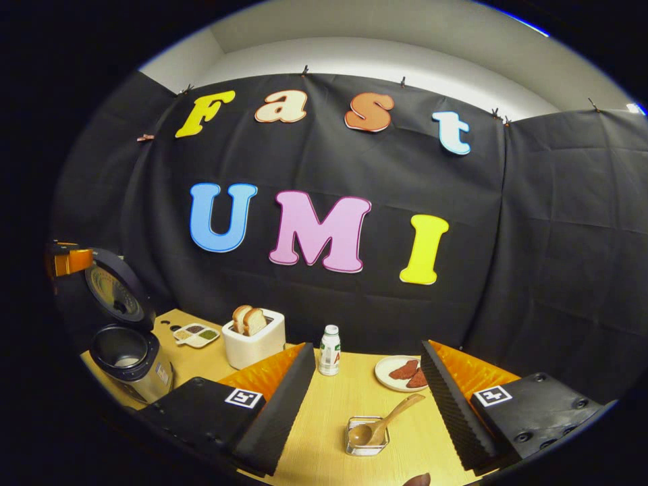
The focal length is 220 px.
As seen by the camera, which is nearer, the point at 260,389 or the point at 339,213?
the point at 260,389

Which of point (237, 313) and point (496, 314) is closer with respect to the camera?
point (237, 313)

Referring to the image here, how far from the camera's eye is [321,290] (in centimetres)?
81.5

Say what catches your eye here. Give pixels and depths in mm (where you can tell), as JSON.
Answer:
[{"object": "divided dish", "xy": [194, 333], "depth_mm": 653}, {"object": "wooden spoon", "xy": [385, 419]}, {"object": "lid", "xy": [114, 293]}, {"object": "small bottle", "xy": [329, 349], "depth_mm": 532}, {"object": "white toaster", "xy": [255, 341], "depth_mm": 502}, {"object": "small clear chopstick holder", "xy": [369, 449]}]

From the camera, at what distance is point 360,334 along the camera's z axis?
0.810 meters

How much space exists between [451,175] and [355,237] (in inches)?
20.50

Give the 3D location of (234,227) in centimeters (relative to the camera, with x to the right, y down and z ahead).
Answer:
(-36.5, -7.2, 82.4)

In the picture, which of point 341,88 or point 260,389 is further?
point 341,88

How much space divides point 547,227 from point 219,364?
1315mm

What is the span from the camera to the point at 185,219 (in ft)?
2.606

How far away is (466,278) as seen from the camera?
30.57 inches

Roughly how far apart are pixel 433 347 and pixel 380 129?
929mm

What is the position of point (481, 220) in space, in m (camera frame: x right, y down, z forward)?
(0.682, -0.120, 0.764)

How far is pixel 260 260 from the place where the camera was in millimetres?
827

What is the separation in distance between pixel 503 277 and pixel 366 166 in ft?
2.646

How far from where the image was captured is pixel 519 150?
0.648 metres

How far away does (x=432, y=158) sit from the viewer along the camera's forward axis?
2.527 ft

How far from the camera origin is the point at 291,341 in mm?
831
